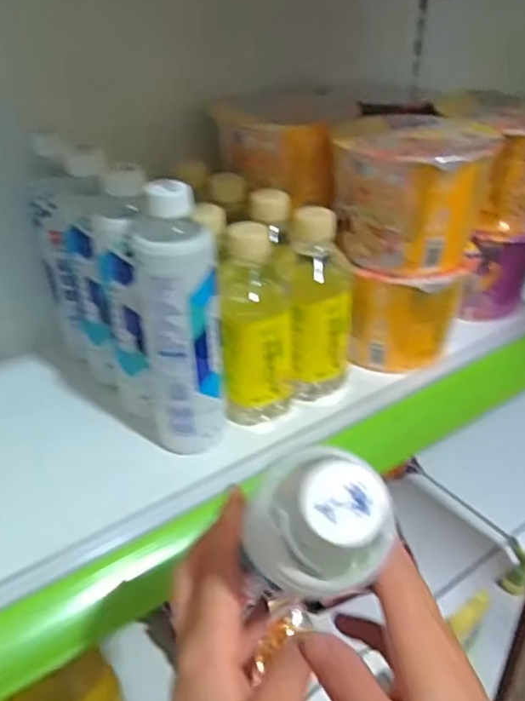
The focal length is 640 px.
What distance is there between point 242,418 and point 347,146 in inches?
9.89

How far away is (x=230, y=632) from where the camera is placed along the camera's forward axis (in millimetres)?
255

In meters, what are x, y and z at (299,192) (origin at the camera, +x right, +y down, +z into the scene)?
(0.037, -0.153, 0.627)

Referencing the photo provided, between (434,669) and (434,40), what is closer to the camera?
(434,669)

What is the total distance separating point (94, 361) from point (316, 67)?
61.0cm

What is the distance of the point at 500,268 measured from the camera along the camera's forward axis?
0.670 meters

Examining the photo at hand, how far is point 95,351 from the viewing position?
593 mm

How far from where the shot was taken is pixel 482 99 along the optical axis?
692 millimetres

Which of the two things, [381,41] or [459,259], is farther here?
[381,41]

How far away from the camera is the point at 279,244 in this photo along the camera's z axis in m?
0.572

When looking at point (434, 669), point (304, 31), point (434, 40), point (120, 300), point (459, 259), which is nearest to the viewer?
point (434, 669)

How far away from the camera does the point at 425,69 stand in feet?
2.760

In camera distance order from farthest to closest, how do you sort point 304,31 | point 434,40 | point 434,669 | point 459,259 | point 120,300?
1. point 304,31
2. point 434,40
3. point 459,259
4. point 120,300
5. point 434,669

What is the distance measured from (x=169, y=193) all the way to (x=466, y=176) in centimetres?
24.4

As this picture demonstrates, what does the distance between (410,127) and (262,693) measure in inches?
19.91

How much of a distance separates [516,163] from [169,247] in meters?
0.356

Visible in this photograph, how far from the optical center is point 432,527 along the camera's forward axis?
973mm

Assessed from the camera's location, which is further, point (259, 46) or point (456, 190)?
point (259, 46)

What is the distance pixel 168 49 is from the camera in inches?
39.22

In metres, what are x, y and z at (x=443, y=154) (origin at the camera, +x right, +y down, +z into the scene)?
(0.140, -0.151, 0.496)

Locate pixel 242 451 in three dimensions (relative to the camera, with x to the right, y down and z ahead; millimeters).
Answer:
(-18, 89, 561)

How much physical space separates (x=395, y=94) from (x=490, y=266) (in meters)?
0.332

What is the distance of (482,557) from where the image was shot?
94.9 centimetres
